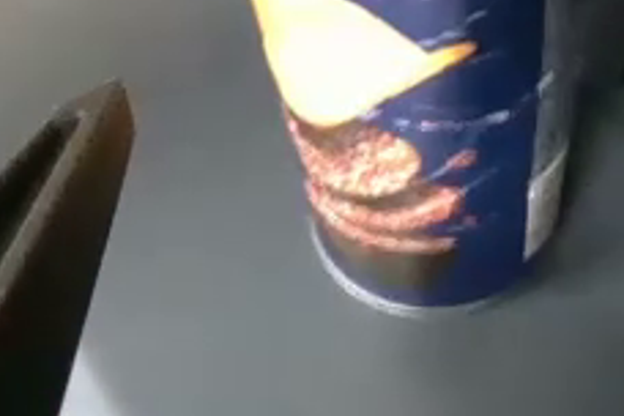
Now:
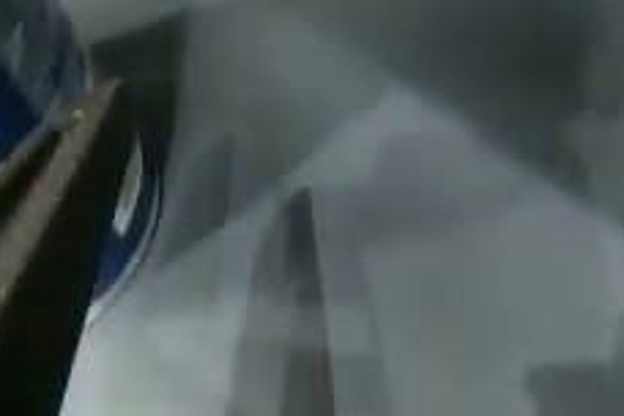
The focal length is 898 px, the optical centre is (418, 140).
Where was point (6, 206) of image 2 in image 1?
on the gripper
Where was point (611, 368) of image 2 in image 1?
out of view
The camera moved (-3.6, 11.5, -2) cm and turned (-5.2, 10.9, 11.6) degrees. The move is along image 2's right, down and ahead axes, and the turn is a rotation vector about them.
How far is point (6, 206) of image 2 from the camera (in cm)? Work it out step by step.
Same point in image 1: it moves with the camera, so can't triangulate
Depth by eye ≈ 9.6 cm
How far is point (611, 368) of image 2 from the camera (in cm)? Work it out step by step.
Same point in image 1: out of view, so can't triangulate
Depth by eye ≈ 18.0 cm
